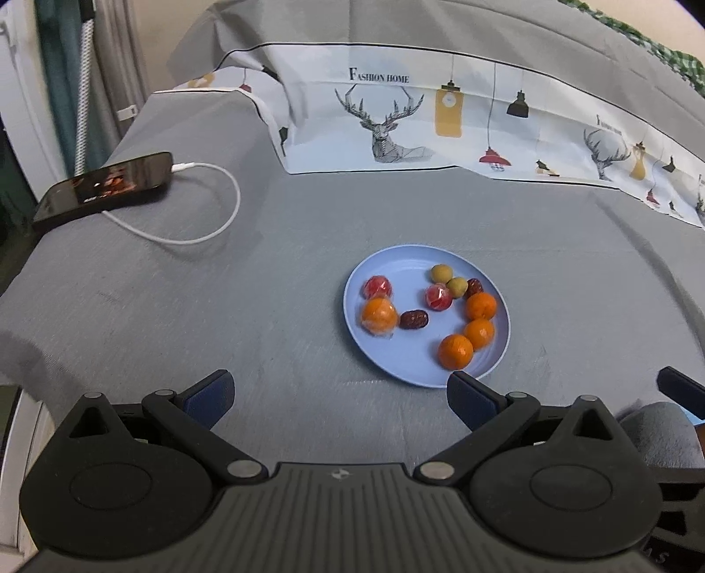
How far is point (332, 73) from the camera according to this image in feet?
1.80

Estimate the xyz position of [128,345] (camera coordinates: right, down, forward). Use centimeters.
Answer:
(-15.4, 3.7, 19.7)

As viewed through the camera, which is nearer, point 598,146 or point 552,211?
point 552,211

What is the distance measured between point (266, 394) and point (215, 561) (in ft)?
0.82

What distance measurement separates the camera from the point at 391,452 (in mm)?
279

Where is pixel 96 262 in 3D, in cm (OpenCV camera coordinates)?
(-20.0, -2.6, 20.9)

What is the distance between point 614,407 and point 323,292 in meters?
0.41

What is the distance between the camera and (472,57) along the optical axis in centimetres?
51.4

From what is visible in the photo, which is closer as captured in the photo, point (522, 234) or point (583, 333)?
point (583, 333)

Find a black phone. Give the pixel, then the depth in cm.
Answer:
(105,189), 24.0 cm

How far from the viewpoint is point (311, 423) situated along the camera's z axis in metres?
0.28

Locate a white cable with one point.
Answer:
(211, 236)

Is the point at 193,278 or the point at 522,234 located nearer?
the point at 193,278

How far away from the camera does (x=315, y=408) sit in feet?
0.97

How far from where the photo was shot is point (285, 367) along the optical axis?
307 millimetres

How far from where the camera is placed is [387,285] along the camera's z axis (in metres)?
0.37

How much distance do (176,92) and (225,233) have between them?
1.014ft

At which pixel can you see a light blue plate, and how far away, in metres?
[396,260], 0.415 metres

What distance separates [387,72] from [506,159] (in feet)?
1.06

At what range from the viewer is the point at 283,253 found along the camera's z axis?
0.41m
